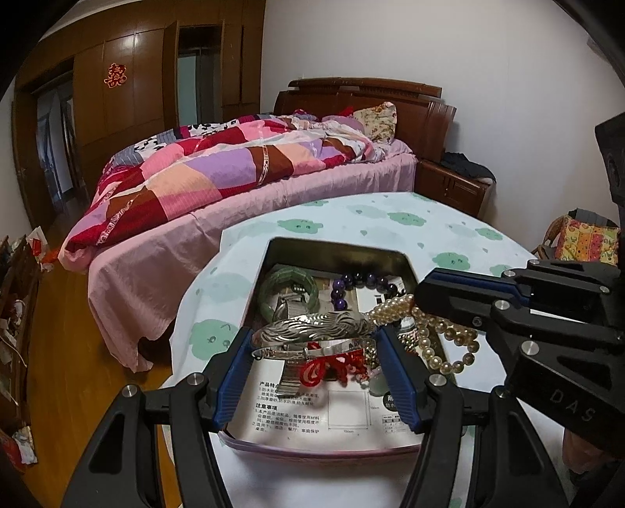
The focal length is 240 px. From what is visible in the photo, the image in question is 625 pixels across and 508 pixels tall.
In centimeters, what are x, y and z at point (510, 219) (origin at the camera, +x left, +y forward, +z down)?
(-151.8, 138.5, -39.3)

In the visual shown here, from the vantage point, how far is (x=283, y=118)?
1.416 metres

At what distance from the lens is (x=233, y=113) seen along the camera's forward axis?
103.38 inches

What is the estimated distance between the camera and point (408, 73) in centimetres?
140.3

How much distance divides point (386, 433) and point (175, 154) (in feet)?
3.601

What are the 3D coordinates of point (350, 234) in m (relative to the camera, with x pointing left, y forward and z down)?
(-0.051, 0.347, -0.051)

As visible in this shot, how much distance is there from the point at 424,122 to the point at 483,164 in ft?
1.843

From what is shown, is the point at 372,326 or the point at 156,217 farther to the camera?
the point at 156,217

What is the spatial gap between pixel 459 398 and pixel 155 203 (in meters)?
0.813

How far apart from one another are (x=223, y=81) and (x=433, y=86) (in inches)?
98.76

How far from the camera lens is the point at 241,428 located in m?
0.128

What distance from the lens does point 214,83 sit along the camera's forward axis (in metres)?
2.207

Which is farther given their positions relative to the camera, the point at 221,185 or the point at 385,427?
the point at 221,185

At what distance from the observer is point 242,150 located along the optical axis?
846mm

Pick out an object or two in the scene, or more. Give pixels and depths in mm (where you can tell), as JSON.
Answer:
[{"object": "pearls", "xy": [438, 344]}, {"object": "open metal tin", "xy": [336, 250], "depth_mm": 253}, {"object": "thinner silver bangle", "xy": [313, 353]}, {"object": "engraved silver bangle", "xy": [313, 328]}]

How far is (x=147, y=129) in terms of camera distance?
6.516 ft

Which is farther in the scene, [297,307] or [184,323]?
[184,323]

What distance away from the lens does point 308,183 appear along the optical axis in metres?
0.964
